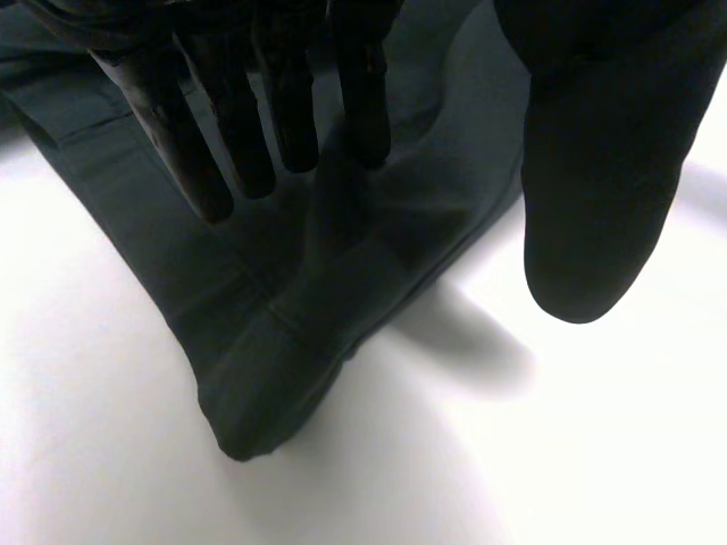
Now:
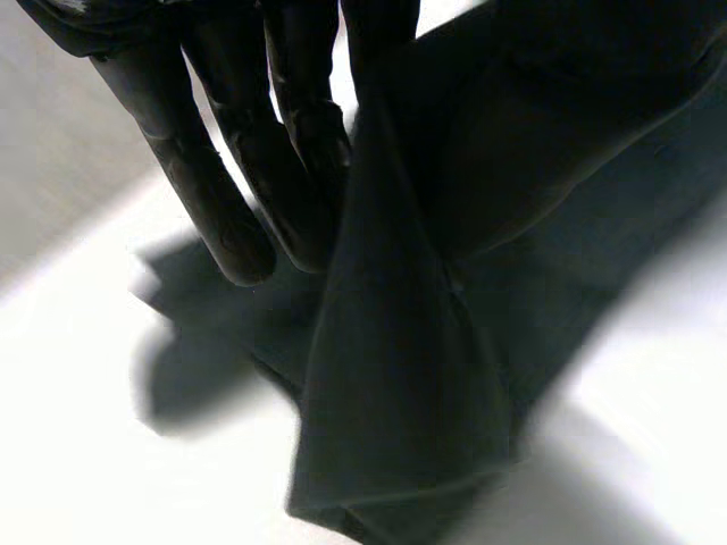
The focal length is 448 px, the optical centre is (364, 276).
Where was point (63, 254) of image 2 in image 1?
out of view
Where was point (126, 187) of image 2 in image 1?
out of view
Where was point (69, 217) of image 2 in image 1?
out of view
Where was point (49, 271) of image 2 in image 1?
out of view
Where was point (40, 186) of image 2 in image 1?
out of view
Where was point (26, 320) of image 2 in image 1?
out of view
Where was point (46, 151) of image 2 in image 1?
out of view
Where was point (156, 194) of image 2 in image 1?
out of view
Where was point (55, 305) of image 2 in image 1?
out of view
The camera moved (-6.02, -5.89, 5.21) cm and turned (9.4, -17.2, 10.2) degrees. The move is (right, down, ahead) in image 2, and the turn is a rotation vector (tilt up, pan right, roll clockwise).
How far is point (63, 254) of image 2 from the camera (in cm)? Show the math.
Match in image 1: out of view, so can't triangulate
Estimated depth ~ 66.8 cm
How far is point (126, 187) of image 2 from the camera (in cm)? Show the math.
Match in image 1: out of view, so can't triangulate
Estimated depth ~ 68.4 cm
